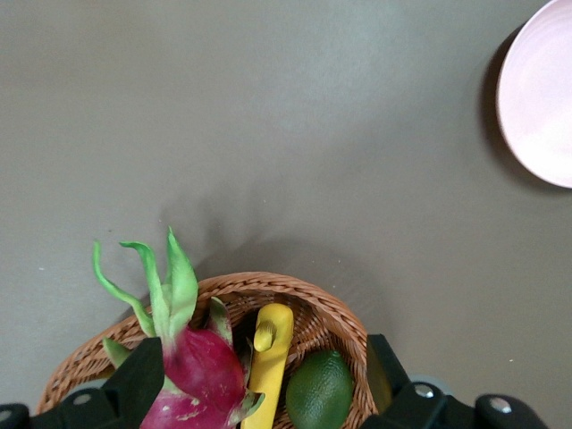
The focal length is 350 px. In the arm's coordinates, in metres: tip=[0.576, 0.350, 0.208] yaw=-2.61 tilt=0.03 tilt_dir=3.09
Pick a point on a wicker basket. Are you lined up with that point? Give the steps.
Wicker basket: at (267, 284)
Going straight down, the gripper lands at: (270, 245)
Gap right in the picture ≈ -0.002 m
Gap up in the picture ≈ -0.022 m
Picture right, in the arm's axes = (cos(yaw), sin(yaw)) = (cos(-2.61), sin(-2.61)) = (-0.862, -0.507)
Picture up, in the arm's axes = (-sin(yaw), cos(yaw)) = (0.507, -0.862)
Move = gap right × picture right + gap up × picture up = -0.002 × (-0.862, -0.507) + (-0.022) × (0.507, -0.862) = (-0.009, 0.020) m
Target = tip + move = (0.576, 0.350) + (-0.009, 0.020) = (0.567, 0.370) m
Length of the move = √((-0.009)² + 0.020²) = 0.022 m
Lined up (within 0.02 m)? 0.022 ≥ 0.02, so no
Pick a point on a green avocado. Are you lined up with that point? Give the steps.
Green avocado: at (319, 390)
Going straight down, the gripper lands at: (270, 245)
Gap right in the picture ≈ 0.045 m
Gap up in the picture ≈ -0.126 m
Picture right, in the arm's axes = (cos(yaw), sin(yaw)) = (cos(-2.61), sin(-2.61)) = (-0.862, -0.507)
Picture up, in the arm's axes = (-sin(yaw), cos(yaw)) = (0.507, -0.862)
Move = gap right × picture right + gap up × picture up = 0.045 × (-0.862, -0.507) + (-0.126) × (0.507, -0.862) = (-0.103, 0.086) m
Target = tip + move = (0.576, 0.350) + (-0.103, 0.086) = (0.473, 0.436) m
Length of the move = √((-0.103)² + 0.086²) = 0.134 m
Lined up (within 0.02 m)? 0.134 ≥ 0.02, so no
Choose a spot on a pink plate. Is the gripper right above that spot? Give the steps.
Pink plate: at (546, 97)
Going straight down, the gripper lands at: (270, 245)
Gap right in the picture ≈ 0.296 m
Gap up in the picture ≈ 0.154 m
Picture right, in the arm's axes = (cos(yaw), sin(yaw)) = (cos(-2.61), sin(-2.61)) = (-0.862, -0.507)
Picture up, in the arm's axes = (-sin(yaw), cos(yaw)) = (0.507, -0.862)
Move = gap right × picture right + gap up × picture up = 0.296 × (-0.862, -0.507) + 0.154 × (0.507, -0.862) = (-0.177, -0.283) m
Target = tip + move = (0.576, 0.350) + (-0.177, -0.283) = (0.399, 0.067) m
Length of the move = √((-0.177)² + (-0.283)²) = 0.334 m
Lined up (within 0.02 m)? 0.334 ≥ 0.02, so no
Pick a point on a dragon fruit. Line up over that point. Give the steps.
Dragon fruit: at (201, 366)
Going straight down, the gripper lands at: (270, 245)
Gap right in the picture ≈ -0.056 m
Gap up in the picture ≈ -0.076 m
Picture right, in the arm's axes = (cos(yaw), sin(yaw)) = (cos(-2.61), sin(-2.61)) = (-0.862, -0.507)
Picture up, in the arm's axes = (-sin(yaw), cos(yaw)) = (0.507, -0.862)
Move = gap right × picture right + gap up × picture up = -0.056 × (-0.862, -0.507) + (-0.076) × (0.507, -0.862) = (0.010, 0.094) m
Target = tip + move = (0.576, 0.350) + (0.010, 0.094) = (0.586, 0.444) m
Length of the move = √(0.010² + 0.094²) = 0.095 m
Already lined up (within 0.02 m)? 0.095 ≥ 0.02, so no
